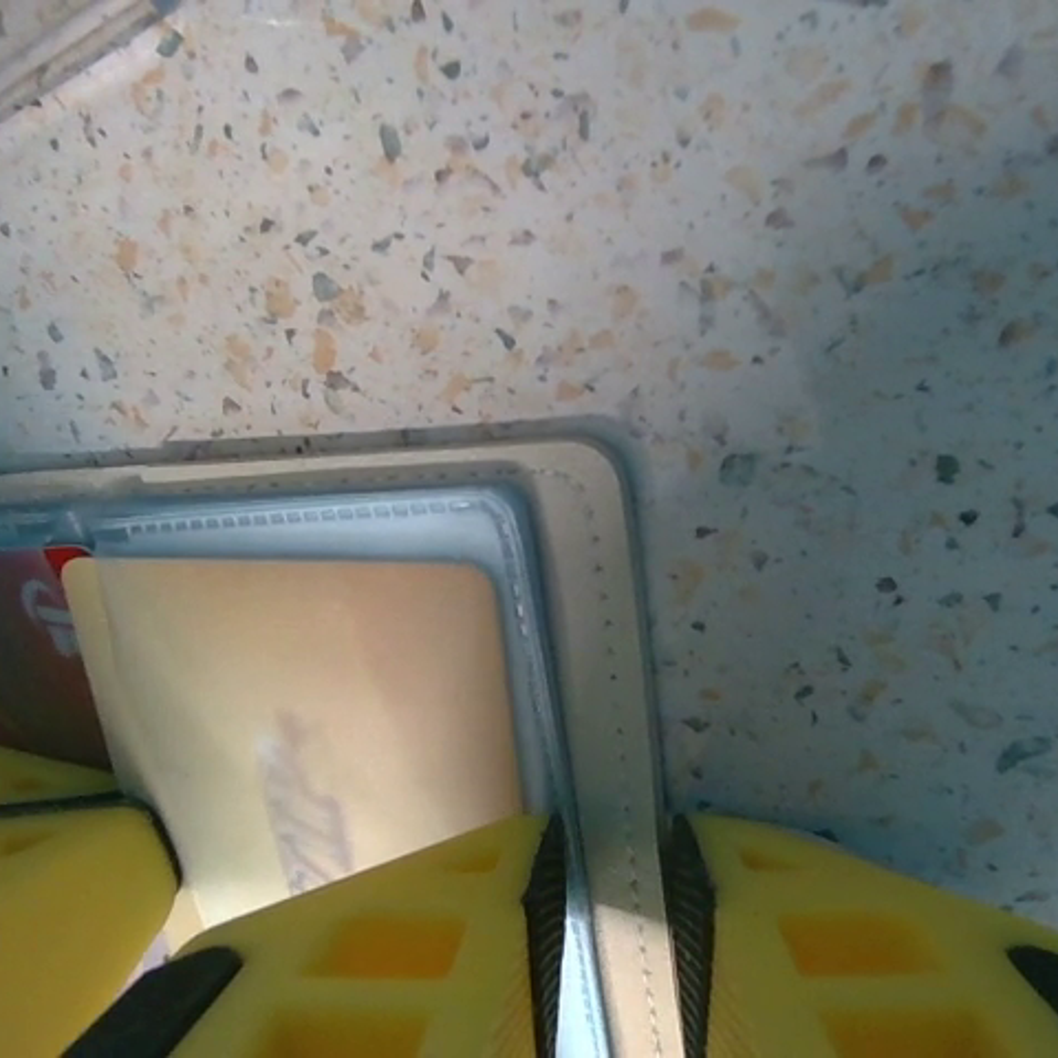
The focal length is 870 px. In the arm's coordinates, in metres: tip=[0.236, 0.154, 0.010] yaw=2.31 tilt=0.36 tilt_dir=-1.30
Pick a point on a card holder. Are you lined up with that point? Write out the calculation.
Card holder: pixel (616, 662)
Where the gripper would land: (623, 847)
Error right in the image ≈ -0.002 m
Error up in the image ≈ 0.022 m
Image right, in the arm's axes = (cos(yaw), sin(yaw)) = (cos(2.31), sin(2.31)) = (-0.674, 0.739)
Image up, in the arm's axes = (-sin(yaw), cos(yaw)) = (-0.739, -0.674)
Move = error right * image right + error up * image up = -0.002 * (-0.674, 0.739) + 0.022 * (-0.739, -0.674) = (-0.015, -0.016) m
Target = tip + move = (0.236, 0.154) + (-0.015, -0.016) = (0.221, 0.138) m
Distance to move = sqrt((-0.015)^2 + (-0.016)^2) = 0.022 m
Lined up (within 0.02 m)? 0.022 >= 0.02, so no
